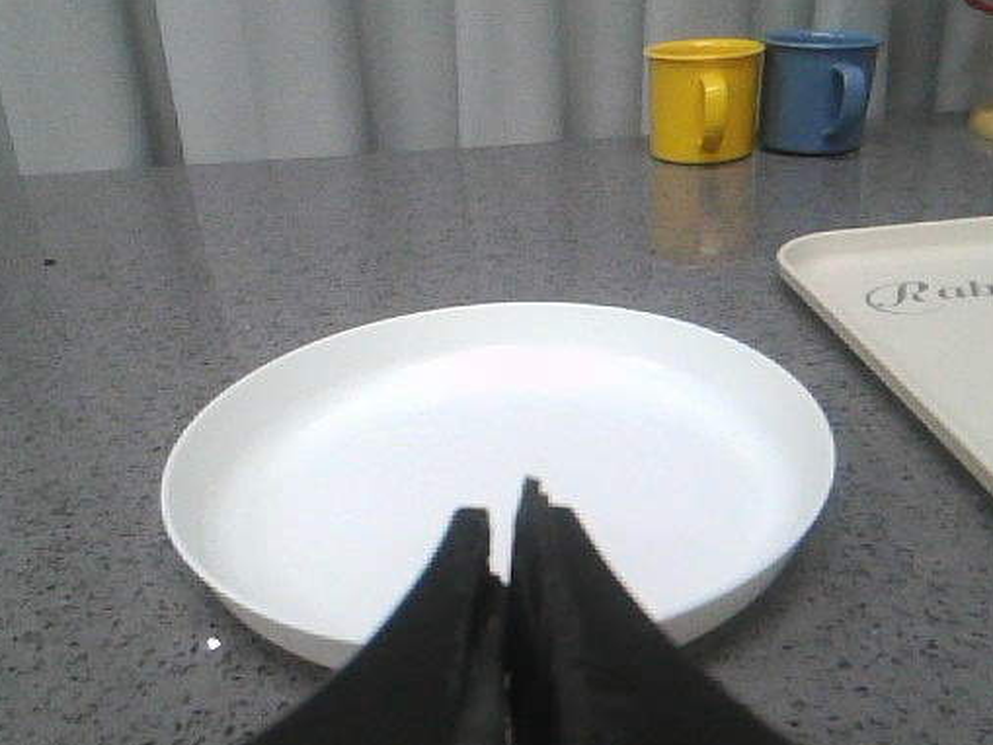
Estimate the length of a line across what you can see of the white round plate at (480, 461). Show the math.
True size: about 17.3 cm
Opposite edges: (160, 504), (835, 455)
Size in the image = sqrt((835 - 160)^2 + (504 - 455)^2) = 677 px
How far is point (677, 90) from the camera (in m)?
0.600
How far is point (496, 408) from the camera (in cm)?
32.7
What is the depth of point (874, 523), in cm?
25.7
